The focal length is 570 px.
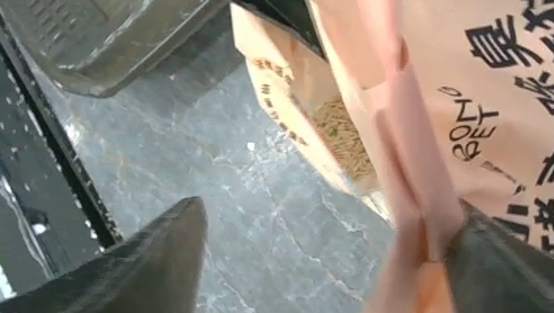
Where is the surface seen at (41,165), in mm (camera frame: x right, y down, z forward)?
(-223, 8, 560)

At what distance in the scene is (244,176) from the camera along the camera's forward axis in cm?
46.0

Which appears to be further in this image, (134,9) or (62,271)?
(62,271)

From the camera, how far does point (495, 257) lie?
0.100m

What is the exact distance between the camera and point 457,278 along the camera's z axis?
0.127 meters

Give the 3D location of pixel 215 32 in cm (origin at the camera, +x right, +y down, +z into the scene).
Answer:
(-5.0, -10.4, 47.7)

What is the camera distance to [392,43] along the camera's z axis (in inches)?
4.77

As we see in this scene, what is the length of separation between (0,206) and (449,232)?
545 mm

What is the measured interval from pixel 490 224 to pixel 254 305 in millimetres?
355

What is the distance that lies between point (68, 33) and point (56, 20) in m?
0.017

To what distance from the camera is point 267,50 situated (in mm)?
233

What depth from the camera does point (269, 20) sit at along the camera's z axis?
0.751 ft

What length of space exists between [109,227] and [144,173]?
65 millimetres

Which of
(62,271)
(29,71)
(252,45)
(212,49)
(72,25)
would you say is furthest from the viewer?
(29,71)

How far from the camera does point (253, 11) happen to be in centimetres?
23.0

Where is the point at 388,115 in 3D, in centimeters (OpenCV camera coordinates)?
(2.5, -0.9, 12.3)

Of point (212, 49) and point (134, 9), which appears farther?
point (212, 49)

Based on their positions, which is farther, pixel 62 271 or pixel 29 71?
pixel 29 71

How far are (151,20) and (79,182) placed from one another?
205 millimetres

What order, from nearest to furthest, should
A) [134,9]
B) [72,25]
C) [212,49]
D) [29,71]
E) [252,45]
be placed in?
1. [252,45]
2. [134,9]
3. [72,25]
4. [212,49]
5. [29,71]

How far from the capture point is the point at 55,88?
1.829 ft

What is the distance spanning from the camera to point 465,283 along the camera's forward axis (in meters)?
0.120
